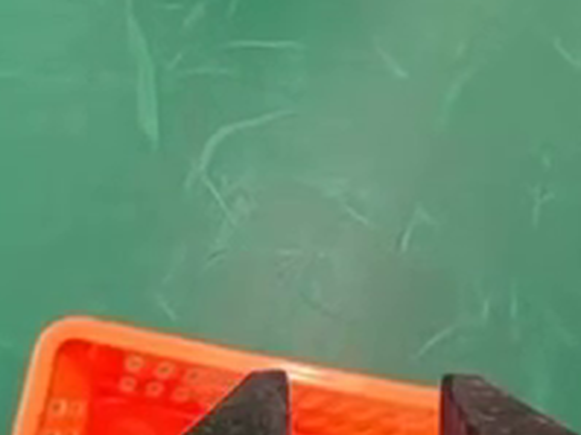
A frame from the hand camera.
### Roughly how far is the spot at pixel 62,109 from the spot at pixel 328,398 in the actual scene?
I'd say 113 mm.

### Roughly how far is the spot at pixel 538,272 from the spot at pixel 179,319 in the actual scene?
I'd say 108 mm.

### Roughly how far is the spot at pixel 299,179 from the spot at pixel 270,176 in the actual scene?
I'd say 9 mm.

### Need depth of the spot at pixel 556,7 from the camera.
It's about 300 mm away.

### How far is the spot at pixel 270,176 from where the picture was taken?
About 273 mm.

